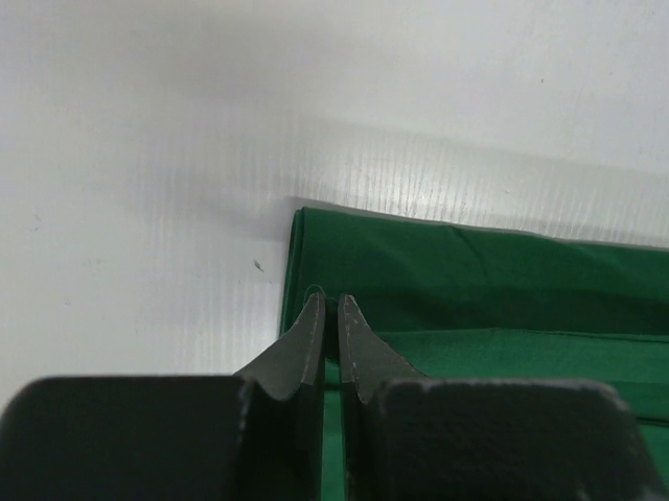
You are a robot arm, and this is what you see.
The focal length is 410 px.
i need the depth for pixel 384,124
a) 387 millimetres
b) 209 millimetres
b
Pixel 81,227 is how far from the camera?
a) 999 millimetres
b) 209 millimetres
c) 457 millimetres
b
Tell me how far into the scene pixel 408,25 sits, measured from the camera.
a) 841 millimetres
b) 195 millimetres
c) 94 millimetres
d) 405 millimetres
b
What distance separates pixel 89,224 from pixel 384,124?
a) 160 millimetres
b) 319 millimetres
a
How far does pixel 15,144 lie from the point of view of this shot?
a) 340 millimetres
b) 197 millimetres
b
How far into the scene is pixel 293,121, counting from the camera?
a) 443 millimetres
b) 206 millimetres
b
